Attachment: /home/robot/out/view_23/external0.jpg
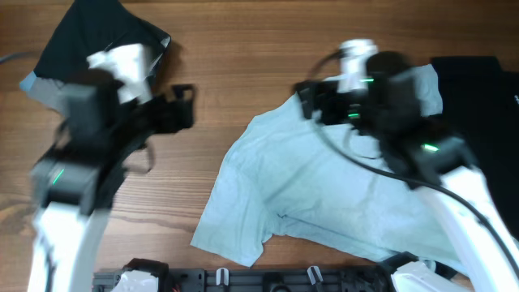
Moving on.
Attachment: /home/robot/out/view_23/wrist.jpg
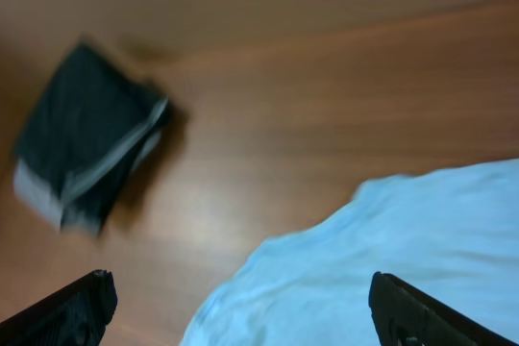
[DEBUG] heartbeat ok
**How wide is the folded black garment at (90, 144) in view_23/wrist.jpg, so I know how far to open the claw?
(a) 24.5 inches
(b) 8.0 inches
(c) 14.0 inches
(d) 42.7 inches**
(b)

